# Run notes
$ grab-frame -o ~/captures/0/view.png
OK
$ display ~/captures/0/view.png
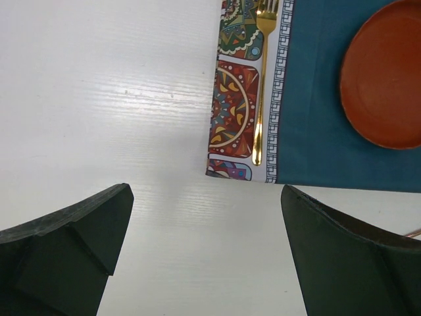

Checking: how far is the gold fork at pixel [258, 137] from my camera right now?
307 mm
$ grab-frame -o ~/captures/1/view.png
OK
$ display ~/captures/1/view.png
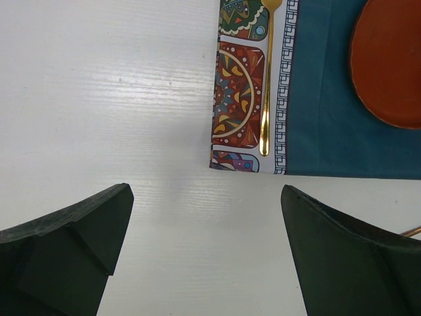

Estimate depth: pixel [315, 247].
99 mm
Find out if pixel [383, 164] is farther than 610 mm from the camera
nope
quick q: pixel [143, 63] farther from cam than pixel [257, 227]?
nope
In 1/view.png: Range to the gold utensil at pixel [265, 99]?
279 mm
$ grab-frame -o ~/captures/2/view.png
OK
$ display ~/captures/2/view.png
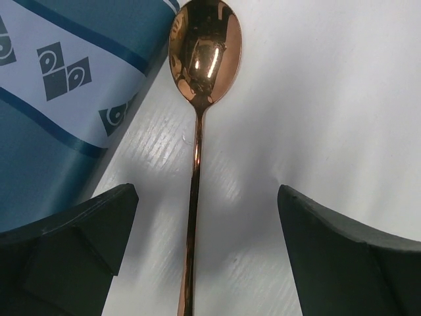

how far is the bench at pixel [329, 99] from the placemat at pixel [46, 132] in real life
162 mm
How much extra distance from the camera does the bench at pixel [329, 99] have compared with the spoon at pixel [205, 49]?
23 mm
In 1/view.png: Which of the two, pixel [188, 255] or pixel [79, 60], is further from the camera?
pixel [188, 255]
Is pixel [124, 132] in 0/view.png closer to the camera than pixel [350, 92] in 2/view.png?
nope
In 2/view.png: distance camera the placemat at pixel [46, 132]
136 mm
